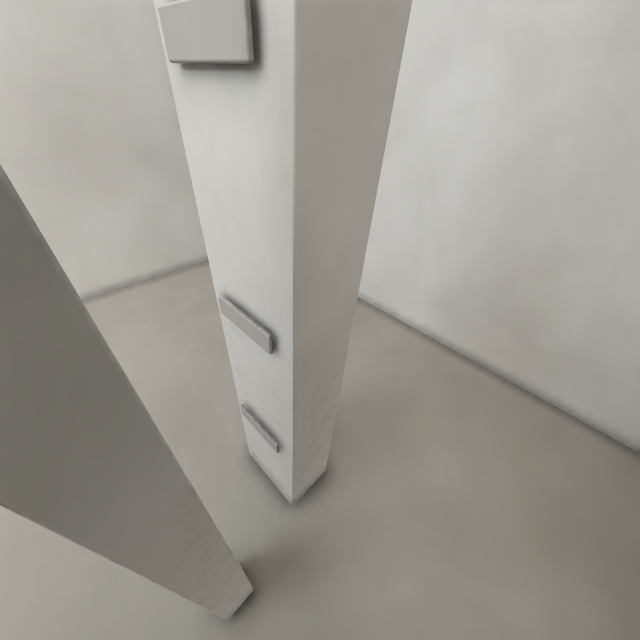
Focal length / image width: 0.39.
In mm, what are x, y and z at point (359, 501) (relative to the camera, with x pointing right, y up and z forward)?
(82, -379, 572)

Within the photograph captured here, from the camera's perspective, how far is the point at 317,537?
1.711 ft

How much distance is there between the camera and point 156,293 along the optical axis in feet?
3.556

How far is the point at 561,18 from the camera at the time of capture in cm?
49.8

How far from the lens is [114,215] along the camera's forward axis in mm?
971

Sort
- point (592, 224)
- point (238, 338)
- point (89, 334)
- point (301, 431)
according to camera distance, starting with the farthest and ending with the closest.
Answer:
1. point (592, 224)
2. point (301, 431)
3. point (238, 338)
4. point (89, 334)

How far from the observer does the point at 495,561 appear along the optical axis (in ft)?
1.677

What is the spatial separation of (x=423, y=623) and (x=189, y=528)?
0.495 meters

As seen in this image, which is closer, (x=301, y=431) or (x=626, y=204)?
(x=301, y=431)

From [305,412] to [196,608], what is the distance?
1.282 ft

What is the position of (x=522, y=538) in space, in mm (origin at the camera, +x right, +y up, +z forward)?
(400, -432, 541)

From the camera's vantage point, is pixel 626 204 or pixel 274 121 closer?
pixel 274 121

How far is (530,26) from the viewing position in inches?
20.73

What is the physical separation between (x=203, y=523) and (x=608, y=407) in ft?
3.160

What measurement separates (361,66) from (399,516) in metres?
0.690

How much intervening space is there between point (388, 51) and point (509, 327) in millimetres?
811

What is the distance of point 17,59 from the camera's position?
0.679m

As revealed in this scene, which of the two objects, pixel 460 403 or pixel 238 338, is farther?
pixel 460 403

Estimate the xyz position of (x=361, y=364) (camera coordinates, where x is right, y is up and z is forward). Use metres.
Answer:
(0.131, -0.141, 0.866)

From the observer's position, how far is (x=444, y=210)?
774 millimetres

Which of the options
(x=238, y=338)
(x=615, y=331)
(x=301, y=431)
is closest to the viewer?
(x=238, y=338)

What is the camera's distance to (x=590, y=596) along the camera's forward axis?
48.2 cm

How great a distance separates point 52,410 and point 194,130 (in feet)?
0.756
